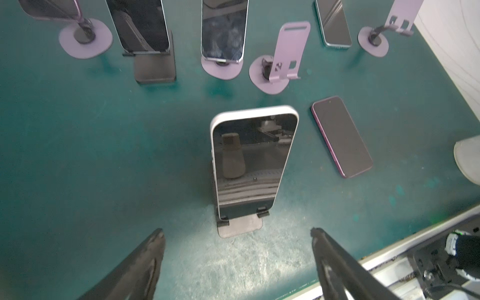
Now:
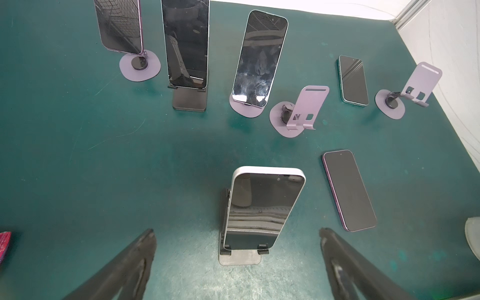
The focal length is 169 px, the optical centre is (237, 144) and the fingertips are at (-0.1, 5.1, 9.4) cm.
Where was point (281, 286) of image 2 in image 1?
[287, 244]
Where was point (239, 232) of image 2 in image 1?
[237, 203]
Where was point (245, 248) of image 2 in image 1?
[243, 215]
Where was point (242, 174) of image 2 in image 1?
[220, 127]
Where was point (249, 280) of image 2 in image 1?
[254, 246]
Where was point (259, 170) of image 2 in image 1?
[240, 115]
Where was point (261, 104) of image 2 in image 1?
[237, 57]
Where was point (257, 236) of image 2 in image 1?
[256, 202]
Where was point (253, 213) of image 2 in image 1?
[248, 182]
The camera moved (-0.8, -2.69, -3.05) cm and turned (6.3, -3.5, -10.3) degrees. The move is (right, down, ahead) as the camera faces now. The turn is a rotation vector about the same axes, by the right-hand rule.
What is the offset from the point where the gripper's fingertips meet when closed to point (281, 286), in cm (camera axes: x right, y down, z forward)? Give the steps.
Same point in image 1: (287, 244)
Lens distortion: small
Corrected for the turn = (287, 244) rotated by (-6.3, 3.5, 10.3) degrees = (280, 282)
Disparity in y = 282 − 286 = -4 px, too small to triangulate
Depth ≈ 27.4 cm
Right of the camera ≈ 7.3 cm
Down from the camera ≈ 21.7 cm
Offset = (right, down, depth) − fingertips = (7.3, 21.7, 27.4) − (-0.1, 5.1, 9.4) = (7.4, 16.6, 18.0) cm
Would closing now pinch that exact spot? no
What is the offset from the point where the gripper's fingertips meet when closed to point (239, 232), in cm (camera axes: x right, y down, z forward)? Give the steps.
Same point in image 1: (237, 203)
Lens distortion: small, but non-square pixels can throw off triangulation
Depth ≈ 21.1 cm
Right of the camera ≈ 0.3 cm
Down from the camera ≈ 10.4 cm
Offset = (right, down, depth) − fingertips = (0.3, 10.4, 21.1) − (-0.1, 5.1, 9.4) = (0.4, 5.3, 11.7) cm
Would closing now pinch that exact spot? no
